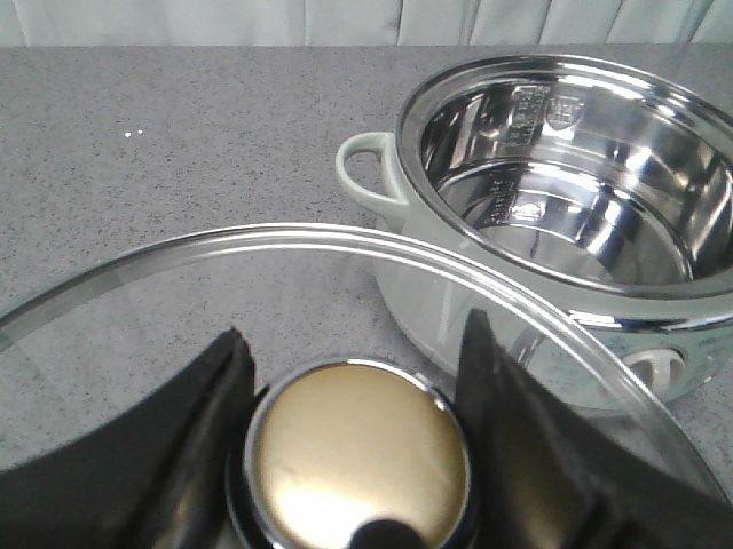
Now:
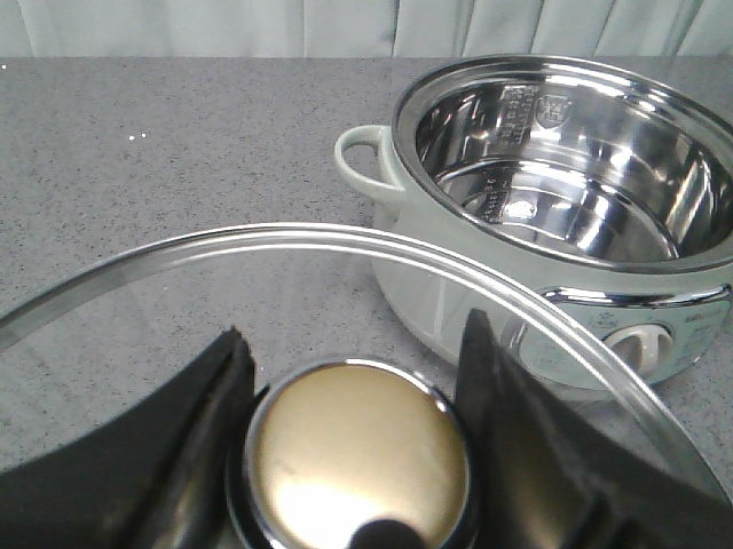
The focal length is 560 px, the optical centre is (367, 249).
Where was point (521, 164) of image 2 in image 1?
[530, 165]
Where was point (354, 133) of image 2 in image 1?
[356, 140]
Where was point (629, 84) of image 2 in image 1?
[647, 86]
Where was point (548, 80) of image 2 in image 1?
[560, 80]
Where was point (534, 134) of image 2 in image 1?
[545, 132]
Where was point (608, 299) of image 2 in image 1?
[618, 323]
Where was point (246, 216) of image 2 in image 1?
[246, 218]
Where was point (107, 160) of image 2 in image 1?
[102, 158]
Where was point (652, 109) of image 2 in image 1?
[671, 113]
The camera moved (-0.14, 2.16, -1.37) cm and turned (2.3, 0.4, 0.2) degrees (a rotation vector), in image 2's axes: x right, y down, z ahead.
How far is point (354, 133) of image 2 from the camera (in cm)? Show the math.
In image 1: (356, 140)
Lens distortion: small
Without the rotation = (356, 140) rotated by (-2.3, -0.4, -0.2) degrees = (352, 163)
Disparity in y = 163 - 133 = 30 px
Pixels from centre = 163 - 249 = -86 px
Depth = (focal length * move down - pixels from centre * move ahead) / disparity = (560 * 2.16 - (-86) * (-1.37)) / 30 = (1209.6 - 117.82) / 30 = 1091.78 / 30 = 36.4 cm
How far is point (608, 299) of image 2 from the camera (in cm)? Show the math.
In image 1: (618, 323)
Lens distortion: small
Without the rotation = (618, 323) rotated by (-2.3, -0.4, -0.2) degrees = (615, 345)
Disparity in y = 345 - 299 = 46 px
Pixels from centre = 345 - 249 = 96 px
Depth = (focal length * move down - pixels from centre * move ahead) / disparity = (560 * 2.16 - 96 * (-1.37)) / 46 = (1209.6 - (-131.52)) / 46 = 1341.12 / 46 = 29.2 cm
